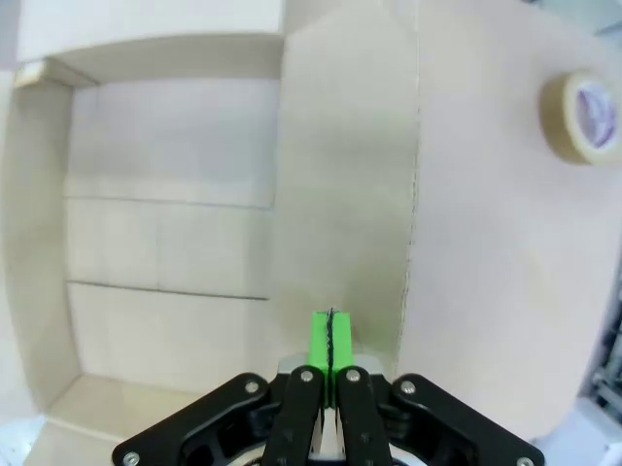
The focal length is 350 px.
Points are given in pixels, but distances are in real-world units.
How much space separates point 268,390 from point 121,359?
343mm

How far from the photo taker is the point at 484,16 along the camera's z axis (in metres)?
0.306

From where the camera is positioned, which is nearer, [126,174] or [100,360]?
[126,174]

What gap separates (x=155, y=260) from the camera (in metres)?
0.338

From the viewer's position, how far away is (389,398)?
0.321 feet

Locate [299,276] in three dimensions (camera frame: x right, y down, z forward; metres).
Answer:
(-0.008, 0.023, 0.235)

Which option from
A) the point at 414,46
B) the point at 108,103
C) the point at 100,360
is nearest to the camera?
the point at 414,46

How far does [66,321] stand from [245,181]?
0.267m

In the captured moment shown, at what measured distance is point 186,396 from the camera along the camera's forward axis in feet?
1.171

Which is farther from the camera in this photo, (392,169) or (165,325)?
(165,325)

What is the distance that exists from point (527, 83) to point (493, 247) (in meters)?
0.193

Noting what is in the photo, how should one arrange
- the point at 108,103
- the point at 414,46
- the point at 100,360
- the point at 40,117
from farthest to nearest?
the point at 100,360 > the point at 108,103 > the point at 40,117 > the point at 414,46

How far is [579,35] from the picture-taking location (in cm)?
30.8

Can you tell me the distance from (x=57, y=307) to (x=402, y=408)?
0.381 meters

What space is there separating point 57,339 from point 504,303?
510mm

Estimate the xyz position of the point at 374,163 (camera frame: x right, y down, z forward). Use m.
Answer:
(0.041, -0.050, 0.223)

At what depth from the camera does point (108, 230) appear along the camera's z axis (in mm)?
331

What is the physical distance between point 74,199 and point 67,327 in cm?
14.9

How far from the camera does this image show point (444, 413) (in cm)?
8.5

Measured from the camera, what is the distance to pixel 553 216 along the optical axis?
0.347 m

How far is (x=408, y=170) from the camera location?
223 millimetres

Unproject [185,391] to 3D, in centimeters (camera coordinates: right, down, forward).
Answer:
(-14.6, 17.3, 36.3)

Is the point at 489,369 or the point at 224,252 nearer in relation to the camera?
the point at 224,252
